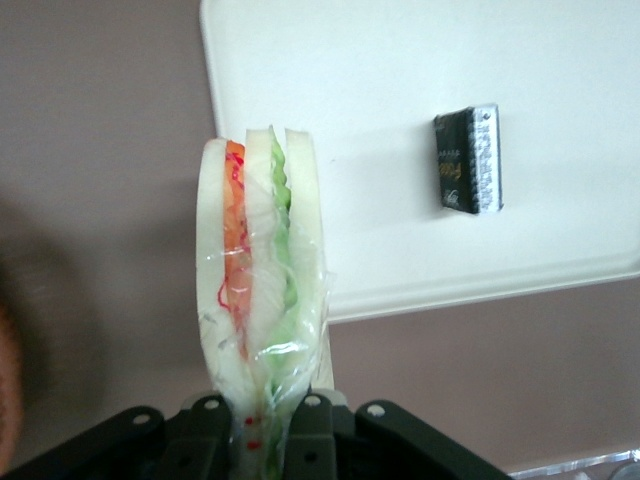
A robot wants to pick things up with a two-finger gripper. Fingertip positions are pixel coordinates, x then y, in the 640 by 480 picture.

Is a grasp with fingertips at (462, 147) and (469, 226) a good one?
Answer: No

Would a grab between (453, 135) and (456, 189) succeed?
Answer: No

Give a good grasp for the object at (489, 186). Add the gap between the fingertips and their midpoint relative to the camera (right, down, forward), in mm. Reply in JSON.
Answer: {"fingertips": [[417, 159], [509, 156]], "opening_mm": 75, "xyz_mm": [108, -67, 296]}

